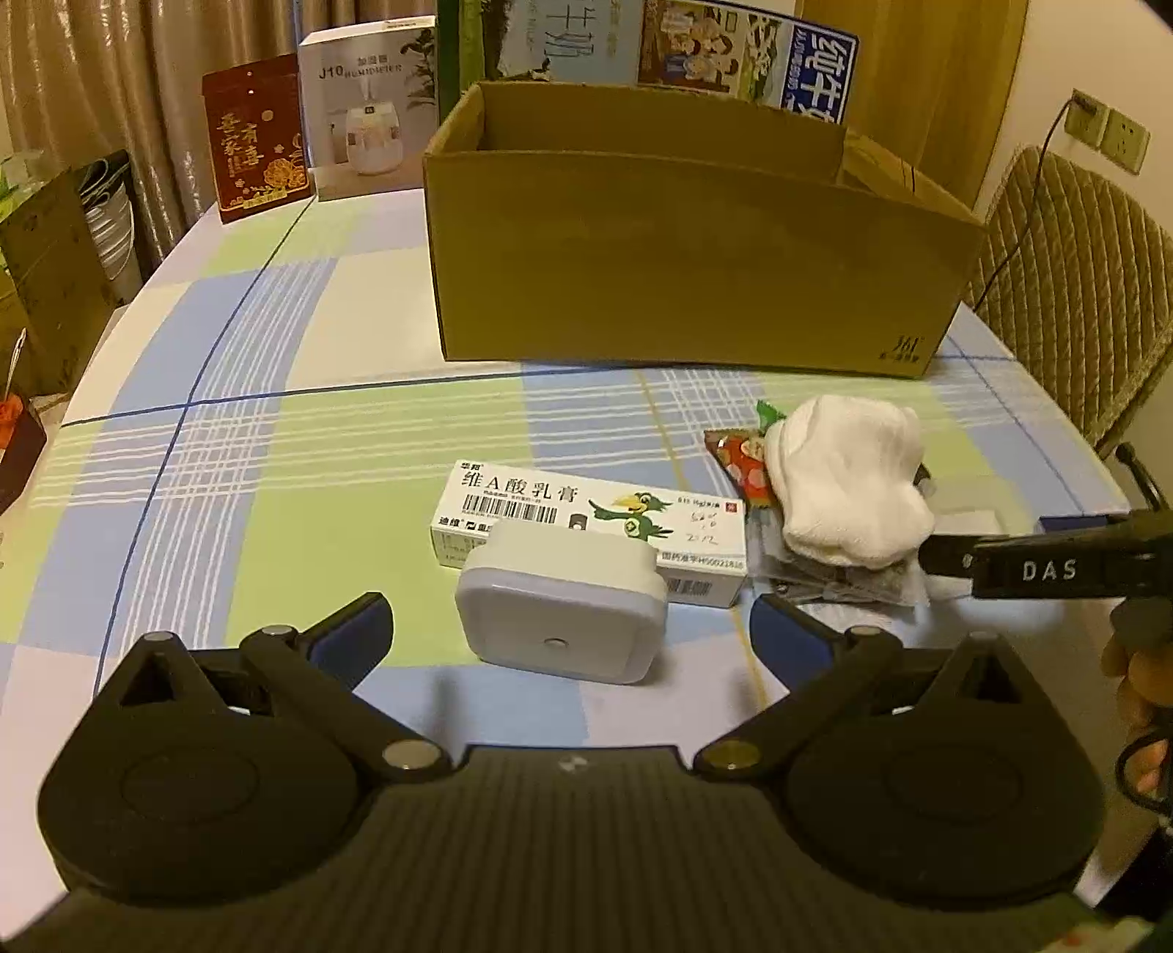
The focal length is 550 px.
closer one? the white plug adapter at pixel <560, 616> / the red packet at pixel <253, 147> The closer one is the white plug adapter.
Could you tell me whether the white plug adapter at pixel <560, 616> would fit into a gap 10 centimeters wide? Write 1 for yes and 0 for no. 1
Tell me how far into the scene the open cardboard box at pixel <697, 243> sits, measured from the camera. Answer in cm. Depth: 26.1 centimeters.
I want to know how far the white sock at pixel <850, 481> is from the camera. Answer in cm. The white sock at pixel <850, 481> sits about 20.1 centimeters away.
